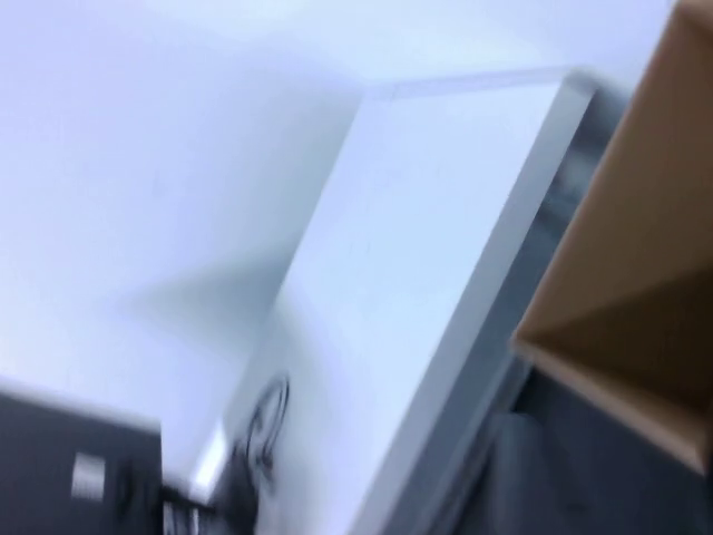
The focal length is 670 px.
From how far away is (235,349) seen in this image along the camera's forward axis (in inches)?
41.66

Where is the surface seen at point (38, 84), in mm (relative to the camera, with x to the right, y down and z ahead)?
(-401, -252, 866)

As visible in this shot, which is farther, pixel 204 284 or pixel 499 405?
pixel 204 284

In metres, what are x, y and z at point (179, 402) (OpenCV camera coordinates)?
(-0.274, 0.190, 1.067)

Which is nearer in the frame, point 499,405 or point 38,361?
point 499,405

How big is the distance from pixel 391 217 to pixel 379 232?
0.025m

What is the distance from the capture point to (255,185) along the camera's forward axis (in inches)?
38.21

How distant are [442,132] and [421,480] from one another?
0.373 meters

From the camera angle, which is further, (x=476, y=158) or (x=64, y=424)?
(x=64, y=424)

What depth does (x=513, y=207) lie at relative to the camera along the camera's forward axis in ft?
1.987

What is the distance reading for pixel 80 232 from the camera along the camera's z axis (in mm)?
939

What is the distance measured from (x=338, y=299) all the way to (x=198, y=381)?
0.360m

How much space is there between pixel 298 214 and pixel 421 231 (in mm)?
335

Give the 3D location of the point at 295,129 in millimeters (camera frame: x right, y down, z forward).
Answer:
(-82, -215, 954)

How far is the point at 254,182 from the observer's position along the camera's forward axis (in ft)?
3.176

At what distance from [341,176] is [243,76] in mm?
189

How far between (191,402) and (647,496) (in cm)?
76.6

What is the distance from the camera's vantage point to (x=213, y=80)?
908 millimetres

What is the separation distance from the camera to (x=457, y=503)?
635 mm

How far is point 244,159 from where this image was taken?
95.4 cm

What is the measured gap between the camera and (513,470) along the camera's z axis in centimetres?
9.2

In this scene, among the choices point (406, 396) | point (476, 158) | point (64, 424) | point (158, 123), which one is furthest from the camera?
point (158, 123)

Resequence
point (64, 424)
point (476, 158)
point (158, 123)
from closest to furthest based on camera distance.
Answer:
point (476, 158), point (64, 424), point (158, 123)
